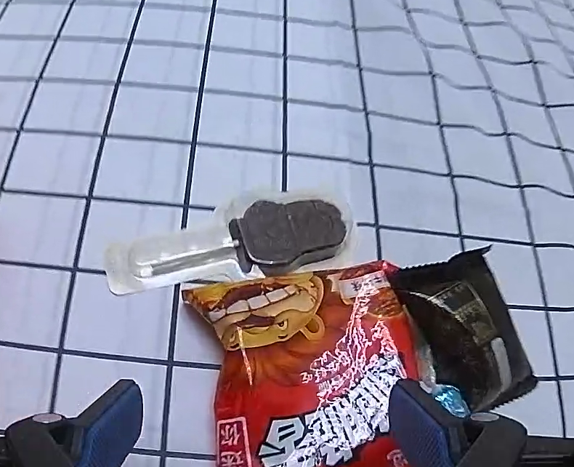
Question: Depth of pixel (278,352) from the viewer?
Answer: Its depth is about 7.8 inches.

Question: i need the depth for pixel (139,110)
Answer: Roughly 11.0 inches from the viewpoint.

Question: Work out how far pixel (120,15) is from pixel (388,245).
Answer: 8.6 inches or so.

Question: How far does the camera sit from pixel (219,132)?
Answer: 11.0 inches.

